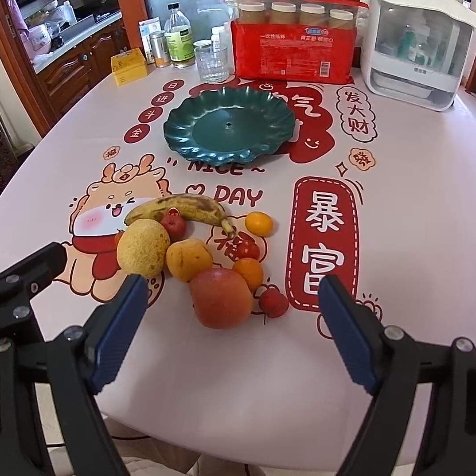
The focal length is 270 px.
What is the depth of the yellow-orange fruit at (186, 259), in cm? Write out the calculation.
Actual span ≈ 5.1 cm
Opposite edges: (169, 270), (207, 246)
Span in pixels = √((207 − 169)² + (270 − 246)²) = 45 px
Depth = focal length × actual span ÷ span in pixels = 270 × 5.1 ÷ 45 = 30.6 cm
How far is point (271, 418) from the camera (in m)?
0.22
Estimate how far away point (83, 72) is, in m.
1.40
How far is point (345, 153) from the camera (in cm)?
43.8
